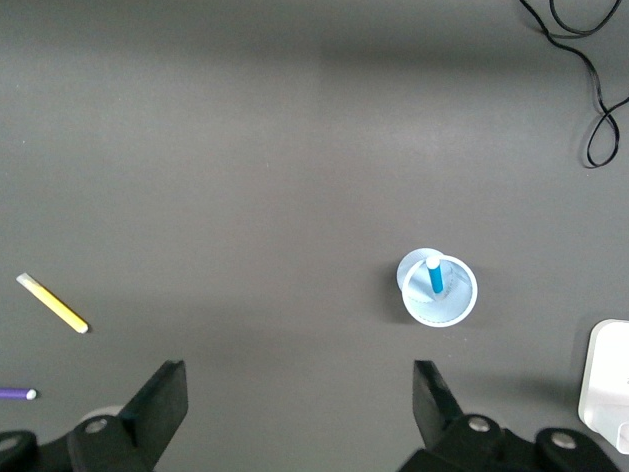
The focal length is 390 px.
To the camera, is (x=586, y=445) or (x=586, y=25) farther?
(x=586, y=25)

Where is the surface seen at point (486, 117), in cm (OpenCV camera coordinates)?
(24.1, -16.6, 53.7)

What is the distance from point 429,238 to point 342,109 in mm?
223

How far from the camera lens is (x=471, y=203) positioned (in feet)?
1.80

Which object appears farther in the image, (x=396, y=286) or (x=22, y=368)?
(x=22, y=368)

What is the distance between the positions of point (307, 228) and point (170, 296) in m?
0.24

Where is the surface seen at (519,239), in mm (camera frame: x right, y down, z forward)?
(294, 5, 551)

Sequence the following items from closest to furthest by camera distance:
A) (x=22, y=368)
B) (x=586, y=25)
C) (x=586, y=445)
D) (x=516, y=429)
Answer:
(x=586, y=445), (x=586, y=25), (x=516, y=429), (x=22, y=368)

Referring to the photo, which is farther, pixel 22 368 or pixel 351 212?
pixel 22 368

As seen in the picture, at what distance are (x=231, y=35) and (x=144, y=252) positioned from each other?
1.128 feet

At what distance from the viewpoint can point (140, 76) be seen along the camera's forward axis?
56.4cm

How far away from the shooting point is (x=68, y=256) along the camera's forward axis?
23.63 inches

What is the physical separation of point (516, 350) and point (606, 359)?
12.2 cm

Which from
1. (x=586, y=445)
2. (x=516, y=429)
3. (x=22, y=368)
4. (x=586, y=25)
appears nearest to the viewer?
(x=586, y=445)

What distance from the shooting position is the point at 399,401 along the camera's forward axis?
588 millimetres

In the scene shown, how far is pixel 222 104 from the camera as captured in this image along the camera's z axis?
560 mm

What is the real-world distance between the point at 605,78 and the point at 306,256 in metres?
0.48

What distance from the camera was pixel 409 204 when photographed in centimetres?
55.6

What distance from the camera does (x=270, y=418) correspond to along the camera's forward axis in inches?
23.82

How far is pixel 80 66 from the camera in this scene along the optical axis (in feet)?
1.86

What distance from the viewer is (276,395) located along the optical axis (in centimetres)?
60.0

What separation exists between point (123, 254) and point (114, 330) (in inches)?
4.85

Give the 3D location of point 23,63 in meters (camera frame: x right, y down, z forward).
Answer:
(-0.431, -0.256, 0.573)
